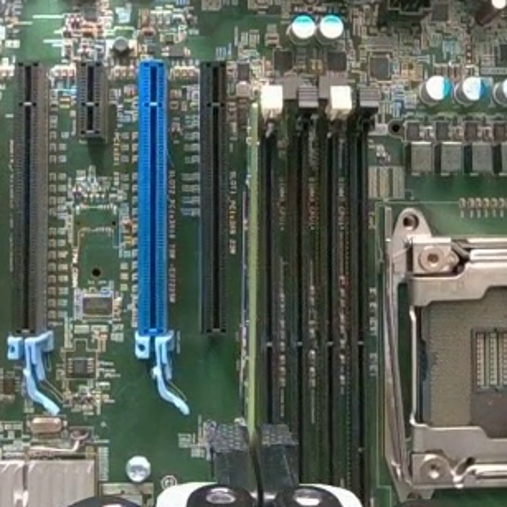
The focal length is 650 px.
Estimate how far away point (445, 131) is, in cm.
22.6
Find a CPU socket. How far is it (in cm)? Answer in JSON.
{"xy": [496, 355], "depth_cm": 22.2}
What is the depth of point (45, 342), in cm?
21.3
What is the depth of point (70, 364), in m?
0.219
